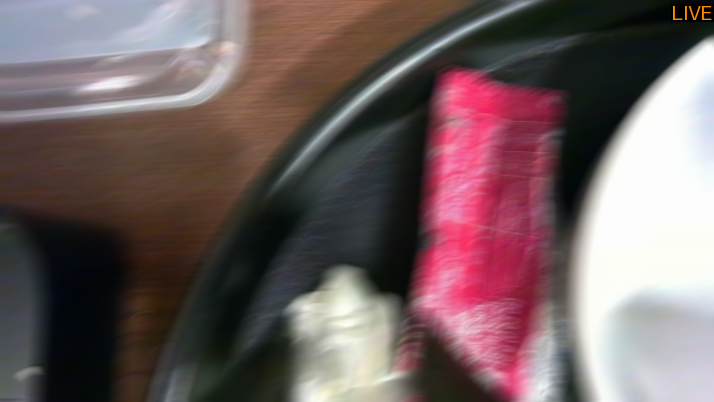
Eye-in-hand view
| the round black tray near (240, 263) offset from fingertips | left: 0.037 m / up: 0.004 m / forward: 0.024 m |
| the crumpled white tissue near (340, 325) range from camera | 0.097 m |
